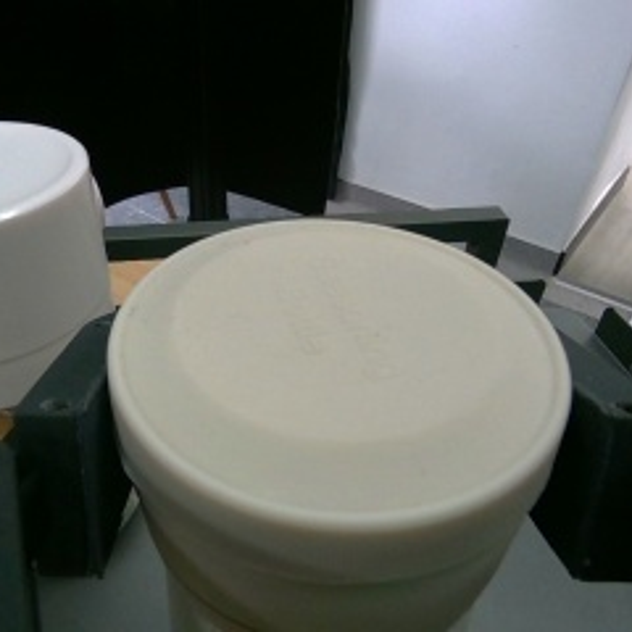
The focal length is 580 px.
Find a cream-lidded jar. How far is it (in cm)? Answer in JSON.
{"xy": [338, 383], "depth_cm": 6.8}
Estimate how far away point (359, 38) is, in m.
1.73
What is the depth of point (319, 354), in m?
0.07
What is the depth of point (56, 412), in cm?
7.0
